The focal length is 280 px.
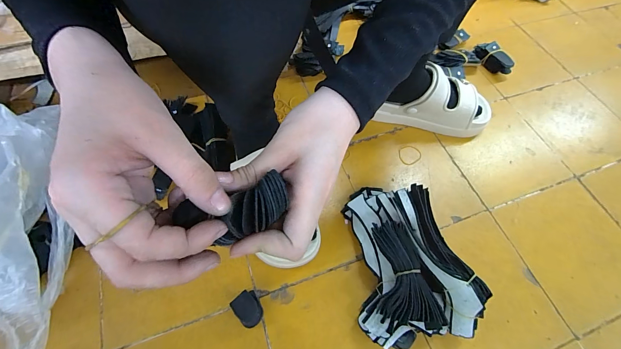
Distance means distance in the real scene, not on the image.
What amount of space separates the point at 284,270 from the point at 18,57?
52.6 centimetres

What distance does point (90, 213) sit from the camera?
5.08 inches

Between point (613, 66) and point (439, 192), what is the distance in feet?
1.87

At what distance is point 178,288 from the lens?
1.327ft

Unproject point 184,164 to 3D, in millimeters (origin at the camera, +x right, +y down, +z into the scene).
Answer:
(-65, -5, 147)

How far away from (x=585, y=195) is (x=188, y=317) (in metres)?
0.68

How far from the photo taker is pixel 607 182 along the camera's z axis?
0.52m

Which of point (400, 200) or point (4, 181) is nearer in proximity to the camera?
point (4, 181)

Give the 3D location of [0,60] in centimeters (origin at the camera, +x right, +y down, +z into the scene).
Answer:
(-47.8, -17.5, 43.8)

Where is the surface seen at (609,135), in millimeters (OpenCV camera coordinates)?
(591, -78, 563)

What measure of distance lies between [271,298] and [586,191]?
0.57 meters

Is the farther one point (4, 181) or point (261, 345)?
point (261, 345)

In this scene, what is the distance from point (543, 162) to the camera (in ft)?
1.74

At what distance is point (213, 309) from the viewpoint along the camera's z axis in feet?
1.28

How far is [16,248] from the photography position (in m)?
0.27

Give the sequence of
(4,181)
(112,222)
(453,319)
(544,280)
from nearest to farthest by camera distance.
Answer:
1. (112,222)
2. (4,181)
3. (453,319)
4. (544,280)

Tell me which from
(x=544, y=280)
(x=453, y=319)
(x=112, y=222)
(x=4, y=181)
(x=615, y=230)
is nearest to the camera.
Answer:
(x=112, y=222)

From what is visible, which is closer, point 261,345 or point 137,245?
point 137,245

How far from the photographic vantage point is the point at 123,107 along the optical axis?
0.477 ft

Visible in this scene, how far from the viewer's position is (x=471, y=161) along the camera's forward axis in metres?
0.53

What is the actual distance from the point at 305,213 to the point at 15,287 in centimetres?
28.7

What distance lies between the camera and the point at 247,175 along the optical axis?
18.3cm

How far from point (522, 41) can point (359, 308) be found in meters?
0.74
